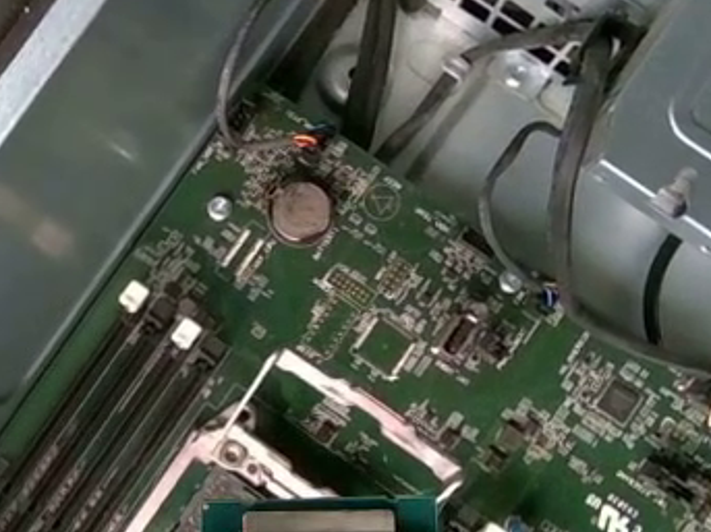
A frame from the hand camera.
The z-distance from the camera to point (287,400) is 27.3 cm.
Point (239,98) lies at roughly 27.9 cm from the camera.
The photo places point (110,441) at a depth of 26.5 cm.
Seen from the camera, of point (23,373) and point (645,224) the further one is point (645,224).
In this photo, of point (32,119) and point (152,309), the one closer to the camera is point (32,119).
